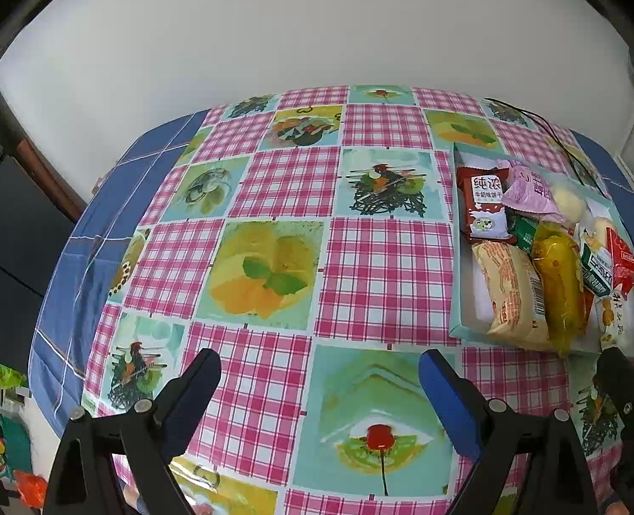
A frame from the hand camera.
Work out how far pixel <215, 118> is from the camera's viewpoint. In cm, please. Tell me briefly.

Approximately 45.2 centimetres.

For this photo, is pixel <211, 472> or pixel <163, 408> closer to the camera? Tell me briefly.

That's pixel <163, 408>.

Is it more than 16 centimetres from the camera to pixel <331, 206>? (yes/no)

yes

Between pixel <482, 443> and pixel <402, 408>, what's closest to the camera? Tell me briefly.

Pixel <482, 443> is closest.

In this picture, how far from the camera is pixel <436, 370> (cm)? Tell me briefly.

8.9 centimetres.

